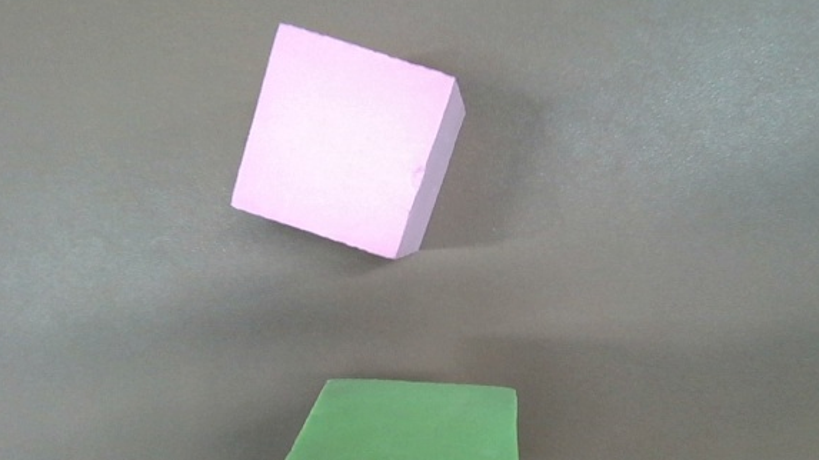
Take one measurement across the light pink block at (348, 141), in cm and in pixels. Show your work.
Real size ≈ 5.9 cm
Edge pixels: (319, 234), (377, 53)
Size in pixels = √((377 - 319)² + (234 - 53)²) = 190 px
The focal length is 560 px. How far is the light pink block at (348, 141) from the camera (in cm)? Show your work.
Distance from the camera = focal length · real size / size in pixels = 560 · 5.9 / 190 = 17.4 cm
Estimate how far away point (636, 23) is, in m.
0.22
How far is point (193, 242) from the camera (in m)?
0.25
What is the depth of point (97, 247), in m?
0.25
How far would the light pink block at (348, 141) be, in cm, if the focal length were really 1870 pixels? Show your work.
Distance from the camera = focal length · real size / size in pixels = 1870 · 5.9 / 190 = 58.1 cm
